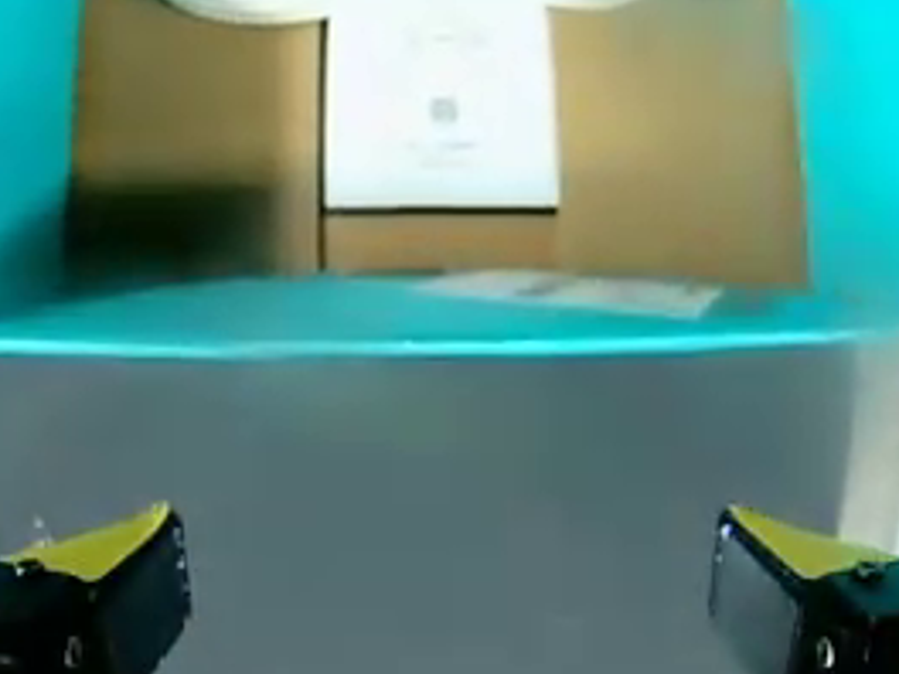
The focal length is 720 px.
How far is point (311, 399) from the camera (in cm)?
35.0
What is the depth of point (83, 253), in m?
0.342
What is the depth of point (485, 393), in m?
0.351
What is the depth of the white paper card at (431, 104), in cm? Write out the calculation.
Physical size ≈ 11.1 cm
Endpoints: (327, 106), (552, 102)
Size in the image = √((552 − 327)² + (106 − 102)²) = 225 px
Distance from the camera = focal length × physical size ÷ size in the image = 720 × 11.1 ÷ 225 = 35.5 cm
